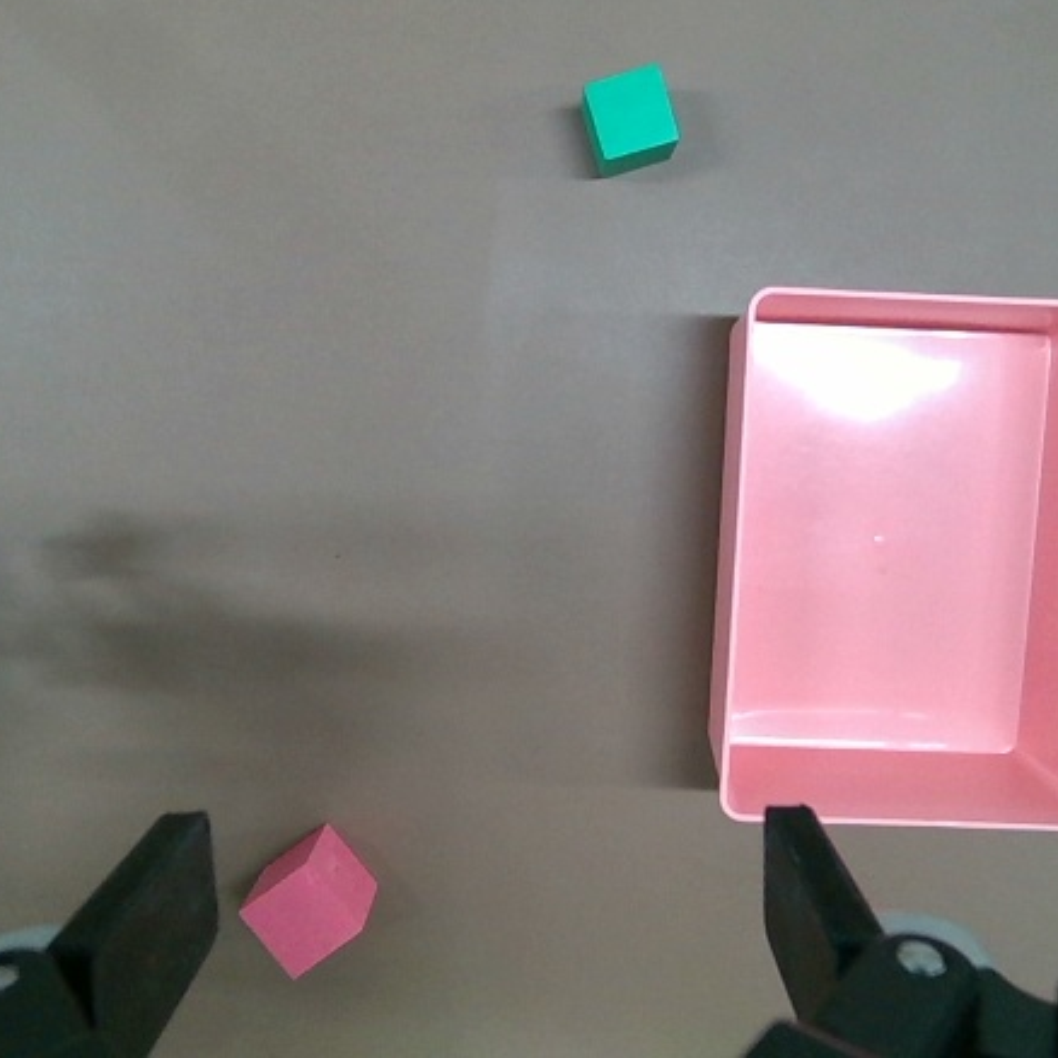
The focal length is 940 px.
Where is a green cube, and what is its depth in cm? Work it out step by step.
Location: (629, 114)
Edges: (617, 76), (642, 165)
Apparent size = √((642 - 617)² + (165 - 76)²) = 92 px
True size ≈ 5.5 cm
Depth = focal length · true size / apparent size = 940 · 5.5 / 92 = 56.2 cm
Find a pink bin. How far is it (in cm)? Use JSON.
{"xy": [936, 460], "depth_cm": 64.5}
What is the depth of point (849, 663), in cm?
66.0
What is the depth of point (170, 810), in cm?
67.1
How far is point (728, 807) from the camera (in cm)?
56.8
